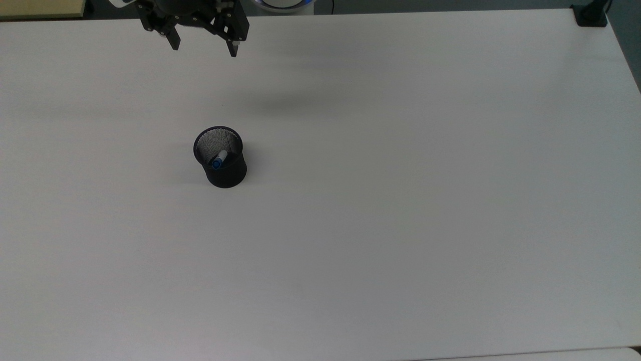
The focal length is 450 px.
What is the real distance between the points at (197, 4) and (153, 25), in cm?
12.0
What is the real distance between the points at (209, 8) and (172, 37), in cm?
11.1
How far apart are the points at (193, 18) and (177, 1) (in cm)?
5.3
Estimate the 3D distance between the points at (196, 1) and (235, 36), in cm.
9.2
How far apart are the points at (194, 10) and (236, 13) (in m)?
0.06
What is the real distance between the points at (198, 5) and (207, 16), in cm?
3.5
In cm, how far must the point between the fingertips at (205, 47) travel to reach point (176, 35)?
4.6
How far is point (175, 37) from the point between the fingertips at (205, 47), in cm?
4.6
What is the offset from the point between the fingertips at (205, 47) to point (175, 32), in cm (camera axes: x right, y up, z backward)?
-4.3, 1.7, 1.6
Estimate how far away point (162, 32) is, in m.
0.66
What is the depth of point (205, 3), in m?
0.58
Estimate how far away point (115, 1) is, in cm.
50.2
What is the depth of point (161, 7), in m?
0.57
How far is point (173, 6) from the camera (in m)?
0.56
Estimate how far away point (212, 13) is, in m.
0.60
